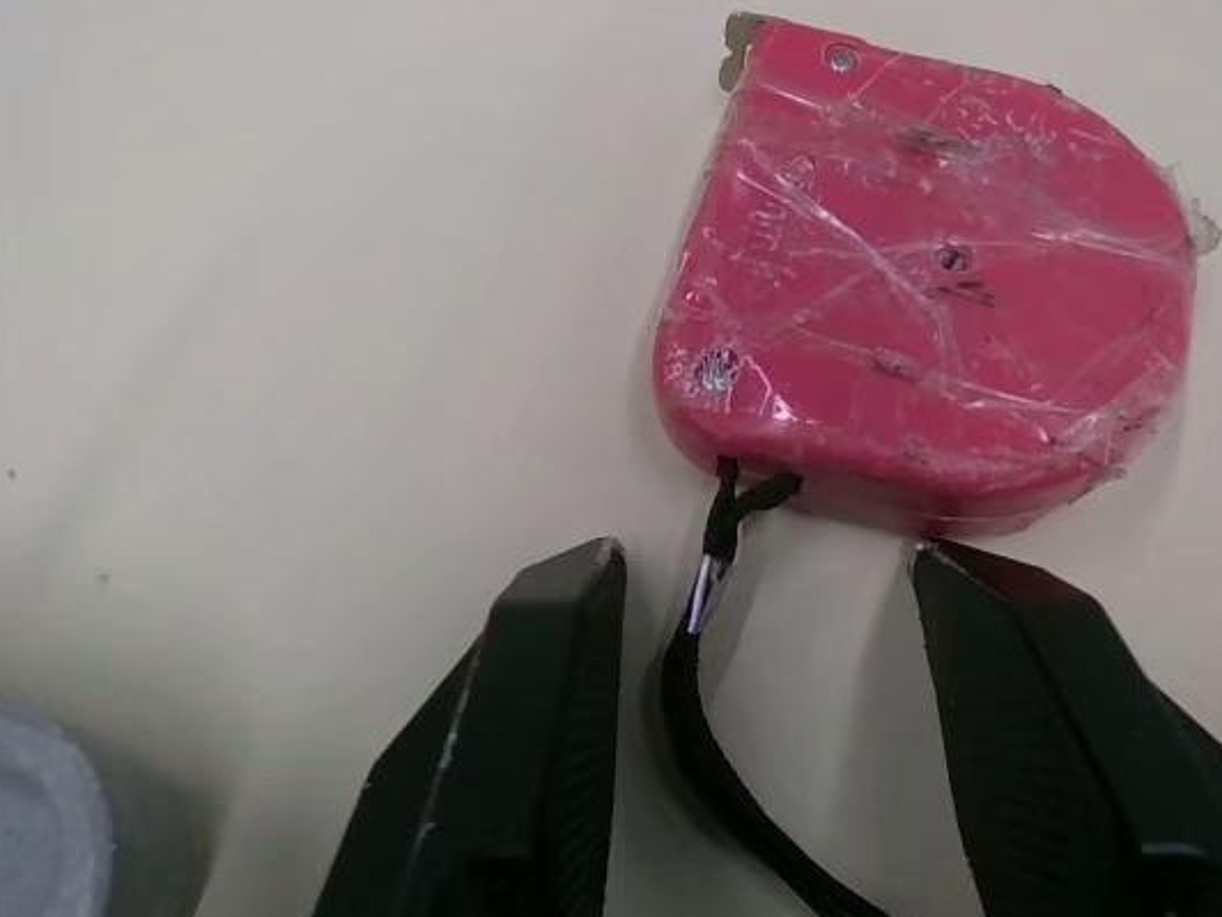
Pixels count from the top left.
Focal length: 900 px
1. How much jaw opening does the pink tape measure require? A rough figure will do.
About 6 centimetres
